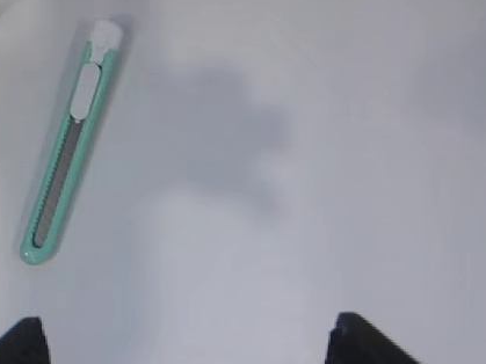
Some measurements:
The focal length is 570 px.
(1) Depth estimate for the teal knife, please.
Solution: 28.3 centimeters
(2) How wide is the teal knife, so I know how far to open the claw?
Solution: 1.7 centimeters
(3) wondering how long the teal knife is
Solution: 12.6 centimeters
